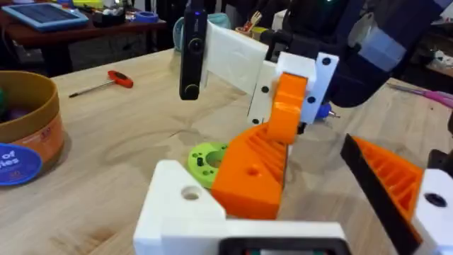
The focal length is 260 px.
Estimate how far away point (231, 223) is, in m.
0.07
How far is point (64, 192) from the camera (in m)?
0.32
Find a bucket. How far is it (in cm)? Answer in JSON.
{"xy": [32, 142], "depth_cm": 29.8}
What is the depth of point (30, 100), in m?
0.36
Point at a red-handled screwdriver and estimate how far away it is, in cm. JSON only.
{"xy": [118, 78], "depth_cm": 57.0}
